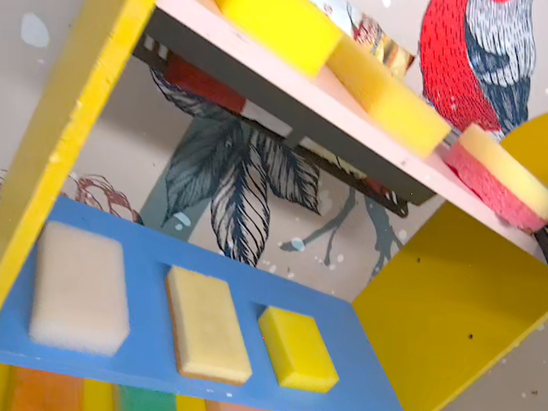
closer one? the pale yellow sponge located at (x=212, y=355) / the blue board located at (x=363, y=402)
pale yellow sponge
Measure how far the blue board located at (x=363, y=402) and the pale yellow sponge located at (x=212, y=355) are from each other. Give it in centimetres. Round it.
23
